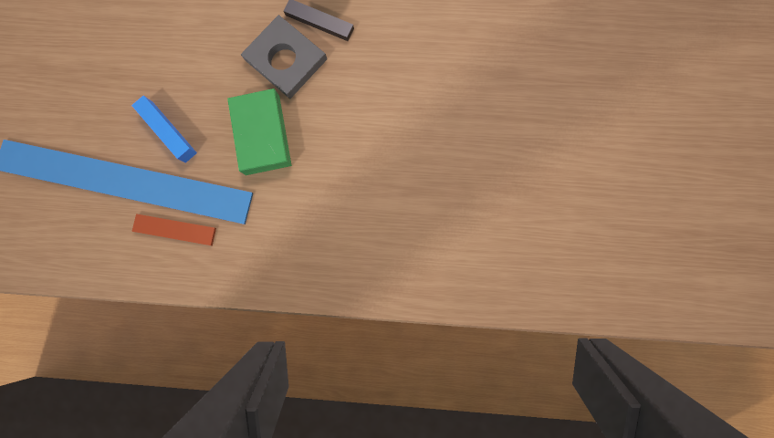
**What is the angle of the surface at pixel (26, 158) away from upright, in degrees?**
90°

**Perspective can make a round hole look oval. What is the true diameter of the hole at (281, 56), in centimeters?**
2.9 cm

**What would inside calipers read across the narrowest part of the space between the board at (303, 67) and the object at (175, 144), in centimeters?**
10.0 cm

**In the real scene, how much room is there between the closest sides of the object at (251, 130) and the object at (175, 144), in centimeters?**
4.6 cm

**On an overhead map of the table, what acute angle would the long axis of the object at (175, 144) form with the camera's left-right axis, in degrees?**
48°

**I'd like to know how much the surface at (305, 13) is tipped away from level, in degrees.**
1°

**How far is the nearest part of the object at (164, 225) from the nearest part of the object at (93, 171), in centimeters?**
1.0 cm

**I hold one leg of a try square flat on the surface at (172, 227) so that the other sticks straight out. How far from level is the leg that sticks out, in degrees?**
90°

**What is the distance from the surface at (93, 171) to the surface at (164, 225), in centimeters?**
9.6 cm

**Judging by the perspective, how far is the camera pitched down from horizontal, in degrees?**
82°

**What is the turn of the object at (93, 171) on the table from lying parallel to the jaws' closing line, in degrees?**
13°

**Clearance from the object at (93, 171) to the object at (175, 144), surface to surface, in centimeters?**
1.6 cm

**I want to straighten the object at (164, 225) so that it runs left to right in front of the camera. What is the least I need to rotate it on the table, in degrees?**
10°

